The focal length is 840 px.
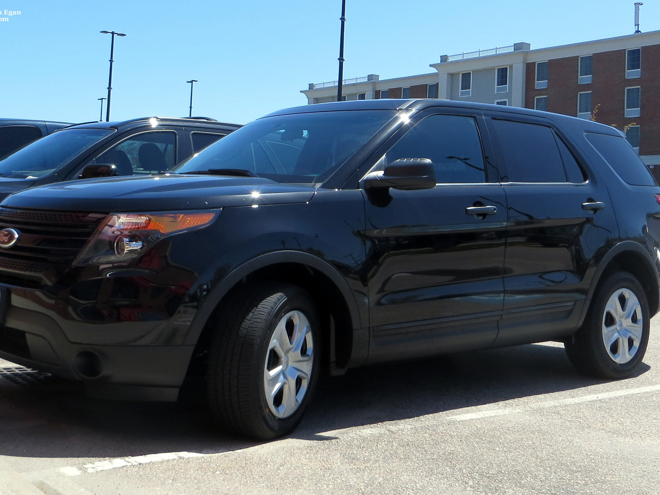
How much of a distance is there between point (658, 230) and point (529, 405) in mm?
2080

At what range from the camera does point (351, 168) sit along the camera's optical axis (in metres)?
4.46

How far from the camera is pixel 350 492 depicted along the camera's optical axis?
3.36m

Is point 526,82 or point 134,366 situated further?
point 526,82

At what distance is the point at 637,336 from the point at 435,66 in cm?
6632

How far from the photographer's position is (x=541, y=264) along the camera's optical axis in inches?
206

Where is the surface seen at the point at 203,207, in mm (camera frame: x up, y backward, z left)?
(182, -3808, 574)

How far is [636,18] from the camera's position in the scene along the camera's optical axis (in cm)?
6166

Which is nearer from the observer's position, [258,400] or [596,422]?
[258,400]

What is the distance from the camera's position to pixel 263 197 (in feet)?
13.1

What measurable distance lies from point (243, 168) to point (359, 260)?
0.98 metres

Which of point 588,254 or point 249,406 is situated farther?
point 588,254

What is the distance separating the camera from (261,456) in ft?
12.4

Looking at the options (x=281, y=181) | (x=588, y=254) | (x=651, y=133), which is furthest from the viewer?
(x=651, y=133)

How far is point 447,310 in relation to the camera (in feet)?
15.3

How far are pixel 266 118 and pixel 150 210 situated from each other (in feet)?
6.22

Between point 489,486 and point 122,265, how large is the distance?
182 cm

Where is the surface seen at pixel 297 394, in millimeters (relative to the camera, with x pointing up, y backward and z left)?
(-721, -4119, 159)

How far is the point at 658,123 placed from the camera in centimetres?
5766

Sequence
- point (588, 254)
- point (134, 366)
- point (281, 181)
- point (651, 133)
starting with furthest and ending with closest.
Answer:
point (651, 133)
point (588, 254)
point (281, 181)
point (134, 366)

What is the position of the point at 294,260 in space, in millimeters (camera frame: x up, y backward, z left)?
(-62, -3974, 168)

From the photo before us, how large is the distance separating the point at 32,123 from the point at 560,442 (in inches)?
278

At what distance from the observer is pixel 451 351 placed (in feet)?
15.8
